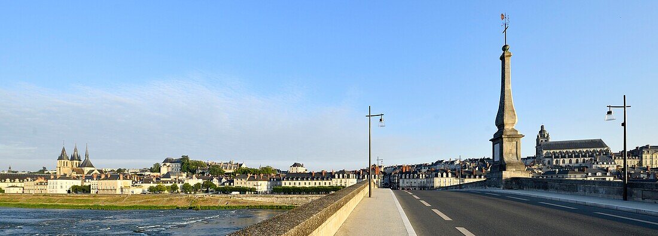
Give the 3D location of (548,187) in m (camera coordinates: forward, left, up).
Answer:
(26.58, -13.62, -4.30)

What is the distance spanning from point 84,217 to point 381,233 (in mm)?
72034

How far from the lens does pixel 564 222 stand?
11172 mm

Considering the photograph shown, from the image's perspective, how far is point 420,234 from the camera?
9.32 m

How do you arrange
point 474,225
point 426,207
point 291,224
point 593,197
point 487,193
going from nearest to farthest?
point 291,224 < point 474,225 < point 426,207 < point 593,197 < point 487,193

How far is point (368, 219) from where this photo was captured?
487 inches

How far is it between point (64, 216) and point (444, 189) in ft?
198

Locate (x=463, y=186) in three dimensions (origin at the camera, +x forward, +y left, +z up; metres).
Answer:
(44.03, -13.78, -7.06)

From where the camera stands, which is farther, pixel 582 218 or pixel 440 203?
pixel 440 203

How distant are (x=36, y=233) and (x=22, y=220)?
21.1 m

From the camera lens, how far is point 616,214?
43.7 ft

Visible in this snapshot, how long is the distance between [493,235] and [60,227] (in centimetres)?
5787

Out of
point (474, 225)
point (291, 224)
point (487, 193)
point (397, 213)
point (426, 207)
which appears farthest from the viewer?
point (487, 193)

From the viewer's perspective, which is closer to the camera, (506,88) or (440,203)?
(440,203)

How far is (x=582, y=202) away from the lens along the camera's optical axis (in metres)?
17.7

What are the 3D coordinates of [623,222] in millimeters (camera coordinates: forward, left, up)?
(11172, -7672, -2726)

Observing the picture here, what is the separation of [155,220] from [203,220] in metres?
7.02

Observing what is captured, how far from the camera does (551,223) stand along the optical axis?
428 inches

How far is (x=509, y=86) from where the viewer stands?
3128 cm

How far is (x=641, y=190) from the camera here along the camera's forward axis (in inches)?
697

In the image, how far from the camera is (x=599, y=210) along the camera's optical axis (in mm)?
15133

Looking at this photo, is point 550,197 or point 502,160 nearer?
point 550,197

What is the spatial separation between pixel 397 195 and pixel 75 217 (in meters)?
61.7
